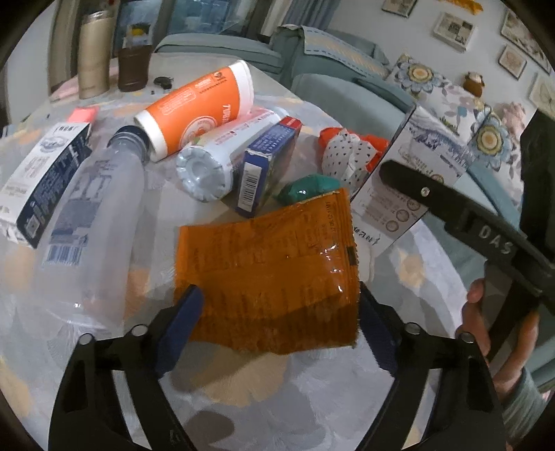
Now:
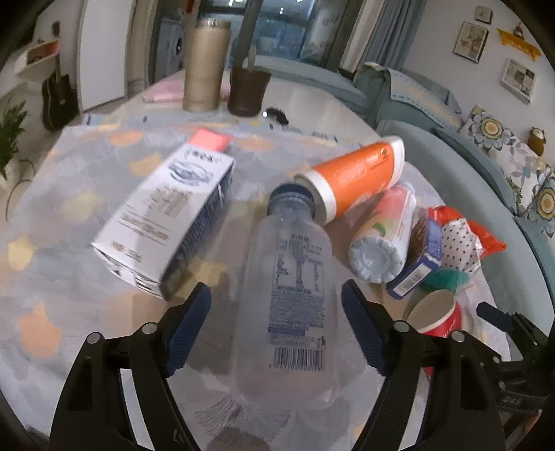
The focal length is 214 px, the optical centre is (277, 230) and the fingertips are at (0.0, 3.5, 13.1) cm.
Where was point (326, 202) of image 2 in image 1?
[152, 134]
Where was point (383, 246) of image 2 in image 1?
[196, 154]
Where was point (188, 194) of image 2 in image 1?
[47, 158]
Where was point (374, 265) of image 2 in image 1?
[202, 180]
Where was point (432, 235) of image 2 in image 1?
[269, 135]
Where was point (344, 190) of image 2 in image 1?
[168, 117]
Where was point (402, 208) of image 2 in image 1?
[245, 122]
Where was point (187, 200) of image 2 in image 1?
[45, 162]
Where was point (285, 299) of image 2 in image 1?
[68, 208]
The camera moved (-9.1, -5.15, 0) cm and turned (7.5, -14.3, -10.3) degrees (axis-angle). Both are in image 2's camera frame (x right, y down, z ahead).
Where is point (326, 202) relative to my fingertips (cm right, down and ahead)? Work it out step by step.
Same point in image 1: (152, 134)
Lens distortion: too large to triangulate
Depth ≈ 16.9 cm
Right of the camera = (x - centre x) * depth / focal length = (326 - 277) * 16.9 / 214 = 3.9 cm
Down from the camera = (y - centre y) * depth / focal length = (202 - 230) * 16.9 / 214 = -2.2 cm
Offset = (right, down, depth) - fingertips = (3.9, -2.2, 16.9) - (0.0, 3.5, 13.1) = (3.9, -5.7, 3.8) cm
Would the fingertips close on that exact spot? no
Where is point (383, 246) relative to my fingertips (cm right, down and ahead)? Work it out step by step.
Same point in image 1: (196, 154)
Lens distortion: too large to triangulate
Depth ≈ 14.8 cm
Right of the camera ≈ 8.0 cm
Down from the camera ≈ 1.2 cm
Offset = (right, down, depth) - fingertips = (8.0, 1.2, 14.8) - (0.0, 3.5, 13.1) = (8.0, -2.3, 1.7) cm
Would the fingertips close on that exact spot? no
